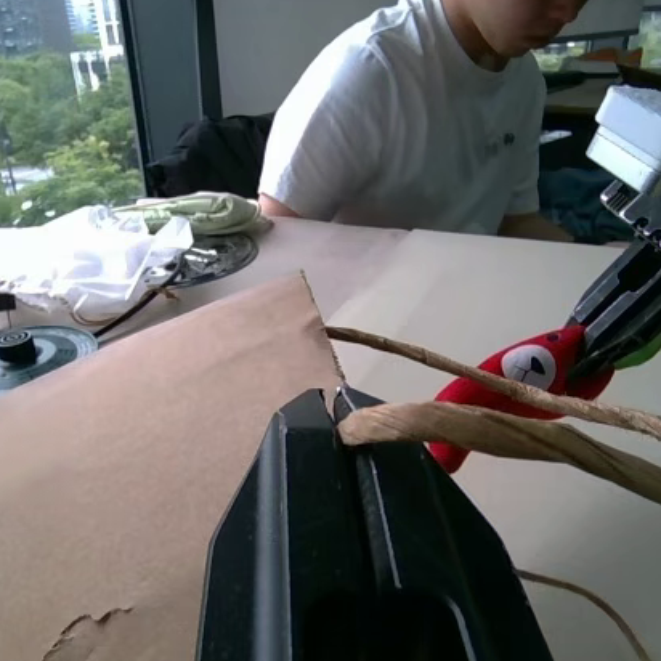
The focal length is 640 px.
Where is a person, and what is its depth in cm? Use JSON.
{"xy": [440, 121], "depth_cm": 83.0}
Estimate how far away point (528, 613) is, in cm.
6.0
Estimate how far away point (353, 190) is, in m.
0.830
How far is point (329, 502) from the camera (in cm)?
6.4
